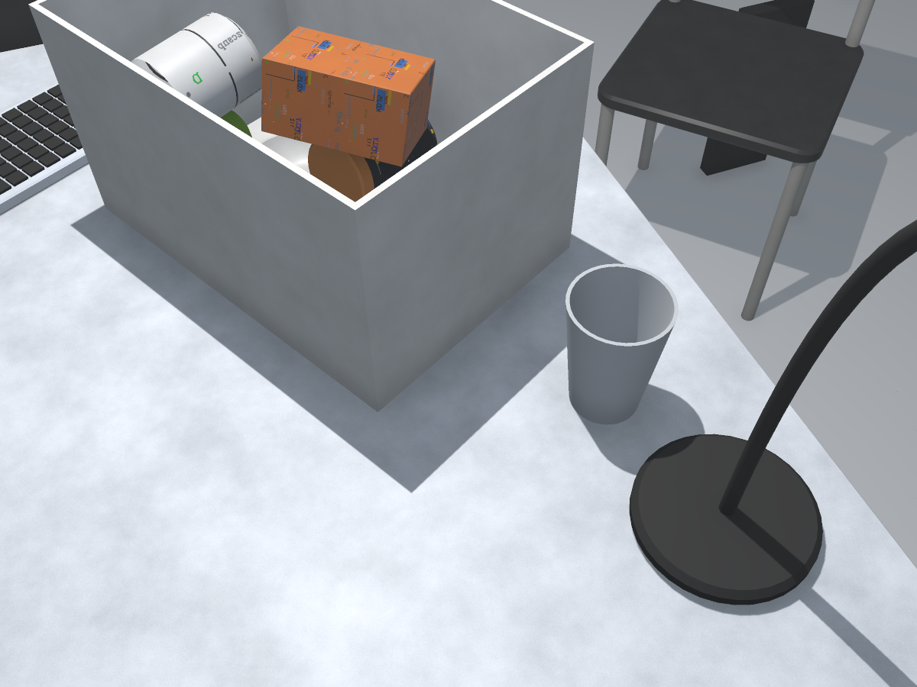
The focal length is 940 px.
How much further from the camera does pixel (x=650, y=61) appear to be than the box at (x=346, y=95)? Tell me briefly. 111.9 centimetres farther.
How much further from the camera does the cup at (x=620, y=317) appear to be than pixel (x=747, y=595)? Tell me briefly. 10.4 centimetres farther.
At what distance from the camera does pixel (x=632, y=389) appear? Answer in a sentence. It's about 72.5 centimetres away.
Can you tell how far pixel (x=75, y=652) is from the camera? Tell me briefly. Roughly 64.3 centimetres.
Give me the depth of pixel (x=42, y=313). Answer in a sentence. I'd say 84.5 centimetres.
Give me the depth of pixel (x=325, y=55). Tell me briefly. Somewhere near 78.8 centimetres.
